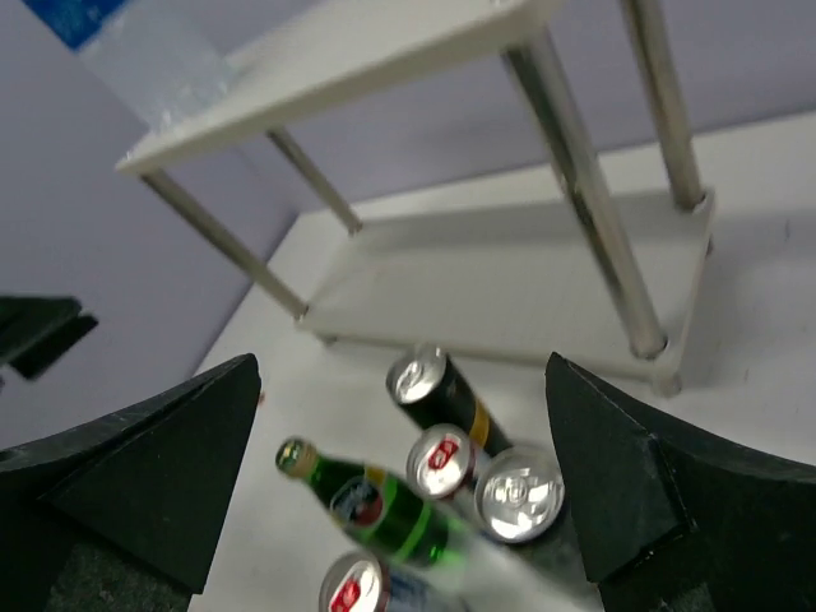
From the camera, how far is the silver can near (361, 583), in inches? Number only. 13
Is the green bottle more than 1 inch wide, edge to edge? Write 1 for yes and 0 for no. 1
So how far away from us is the green bottle in this picture, in inches? Number only. 15
